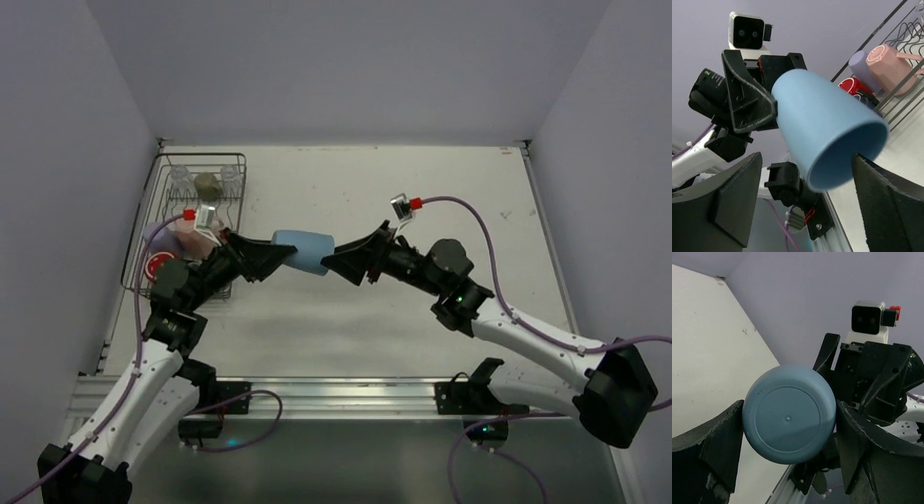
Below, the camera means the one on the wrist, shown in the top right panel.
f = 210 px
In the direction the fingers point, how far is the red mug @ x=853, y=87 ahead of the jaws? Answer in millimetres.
332 millimetres
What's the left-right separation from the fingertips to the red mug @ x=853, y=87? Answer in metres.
0.117 metres right
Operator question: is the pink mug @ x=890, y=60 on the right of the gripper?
yes
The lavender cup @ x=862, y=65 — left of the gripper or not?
no
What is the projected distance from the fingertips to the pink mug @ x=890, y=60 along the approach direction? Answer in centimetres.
32.3 centimetres
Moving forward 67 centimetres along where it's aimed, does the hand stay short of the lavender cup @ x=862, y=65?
no
